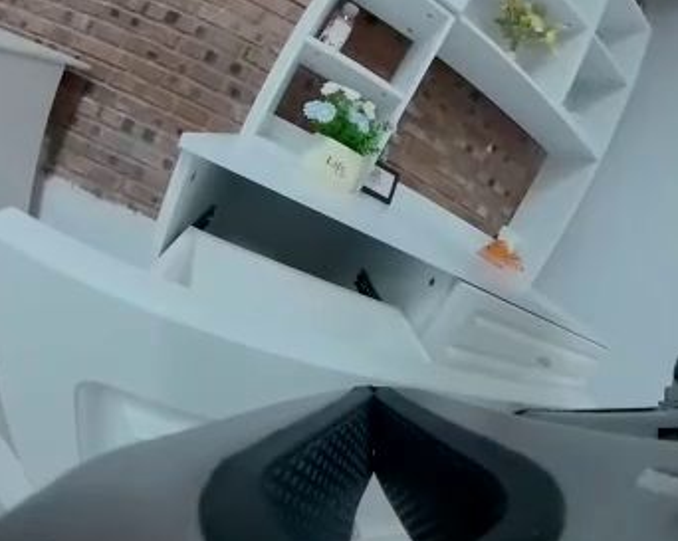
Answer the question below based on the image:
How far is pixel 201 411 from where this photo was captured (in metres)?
0.12

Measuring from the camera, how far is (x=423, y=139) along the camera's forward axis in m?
0.96

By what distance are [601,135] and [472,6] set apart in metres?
0.64

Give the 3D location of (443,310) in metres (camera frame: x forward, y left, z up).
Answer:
(0.422, -0.152, -0.060)

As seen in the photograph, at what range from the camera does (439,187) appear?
41.31 inches

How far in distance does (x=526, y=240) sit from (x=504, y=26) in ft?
2.46

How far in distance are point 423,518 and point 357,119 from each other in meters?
0.54

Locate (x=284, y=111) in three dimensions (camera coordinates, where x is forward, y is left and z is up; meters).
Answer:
(0.840, 0.175, 0.482)

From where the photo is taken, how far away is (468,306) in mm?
425

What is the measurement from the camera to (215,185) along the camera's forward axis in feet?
1.71

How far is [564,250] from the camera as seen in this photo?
1.15 m

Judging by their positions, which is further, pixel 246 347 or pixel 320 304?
pixel 320 304

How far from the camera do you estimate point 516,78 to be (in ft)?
2.10

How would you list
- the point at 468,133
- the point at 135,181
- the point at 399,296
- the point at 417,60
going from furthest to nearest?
the point at 468,133 > the point at 135,181 > the point at 417,60 > the point at 399,296

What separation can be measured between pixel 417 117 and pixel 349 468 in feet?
3.45

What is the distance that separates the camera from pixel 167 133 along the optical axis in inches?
32.29

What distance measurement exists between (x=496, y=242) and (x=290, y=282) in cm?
88.4

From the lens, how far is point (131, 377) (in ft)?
0.35

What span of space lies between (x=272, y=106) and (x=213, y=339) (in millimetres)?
722

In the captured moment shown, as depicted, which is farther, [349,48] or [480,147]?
[480,147]

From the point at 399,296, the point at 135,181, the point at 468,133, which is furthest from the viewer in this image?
the point at 468,133

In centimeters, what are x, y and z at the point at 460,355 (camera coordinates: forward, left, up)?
(47.0, -20.1, -14.6)

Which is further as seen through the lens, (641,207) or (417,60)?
(641,207)
